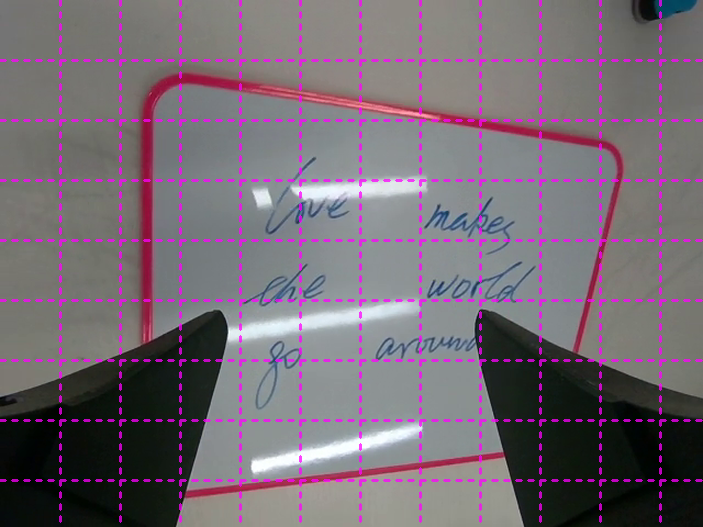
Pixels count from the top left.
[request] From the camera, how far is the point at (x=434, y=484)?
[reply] Roughly 37 centimetres.
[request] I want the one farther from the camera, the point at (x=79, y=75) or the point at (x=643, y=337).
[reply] The point at (x=643, y=337).
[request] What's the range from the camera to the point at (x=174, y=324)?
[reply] Roughly 27 centimetres.
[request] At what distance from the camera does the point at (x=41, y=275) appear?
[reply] Roughly 24 centimetres.
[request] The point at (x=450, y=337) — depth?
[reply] Roughly 34 centimetres.
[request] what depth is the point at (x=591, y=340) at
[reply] Roughly 38 centimetres.
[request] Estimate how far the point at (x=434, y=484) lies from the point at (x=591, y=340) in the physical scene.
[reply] Roughly 19 centimetres.
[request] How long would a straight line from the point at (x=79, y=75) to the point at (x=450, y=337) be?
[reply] Roughly 29 centimetres.
